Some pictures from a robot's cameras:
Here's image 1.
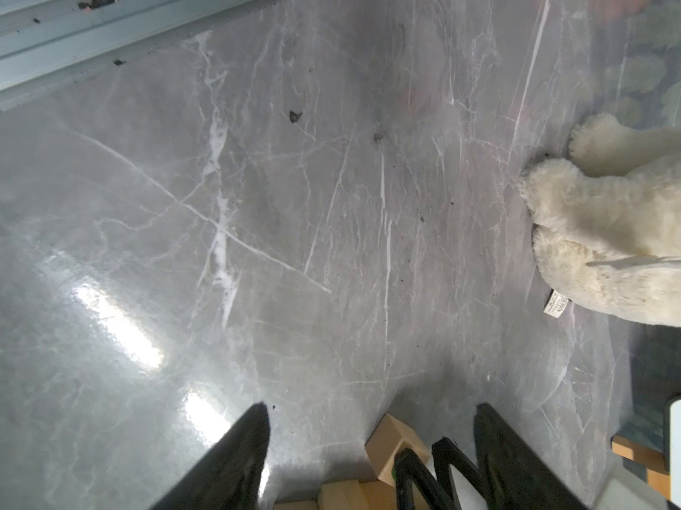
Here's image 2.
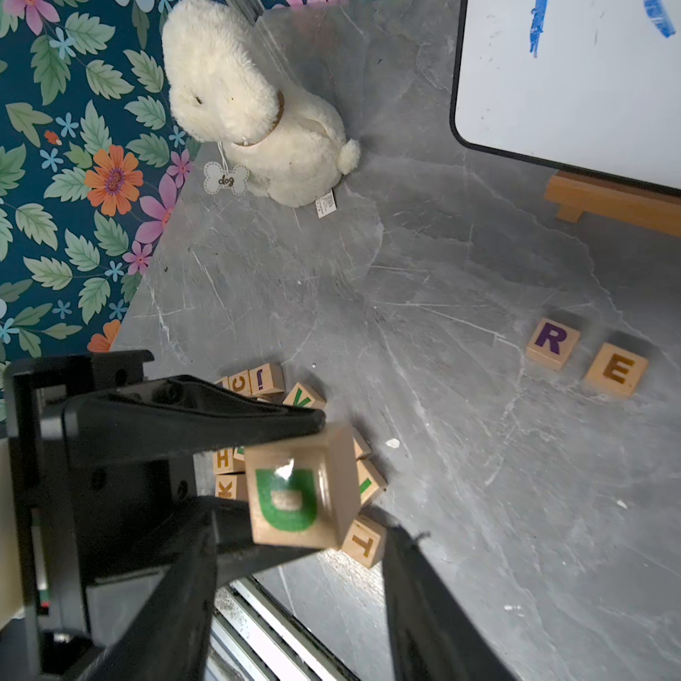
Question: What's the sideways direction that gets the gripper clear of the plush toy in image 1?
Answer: Left.

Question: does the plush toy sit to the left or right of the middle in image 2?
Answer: Left.

